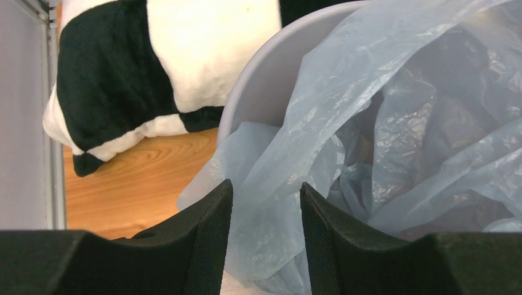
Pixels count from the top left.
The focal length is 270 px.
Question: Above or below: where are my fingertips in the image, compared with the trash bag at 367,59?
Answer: below

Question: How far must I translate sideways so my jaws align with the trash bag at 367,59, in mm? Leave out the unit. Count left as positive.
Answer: -58

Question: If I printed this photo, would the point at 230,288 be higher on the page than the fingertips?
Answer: no

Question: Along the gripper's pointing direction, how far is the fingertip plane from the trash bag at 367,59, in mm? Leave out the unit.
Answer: 57

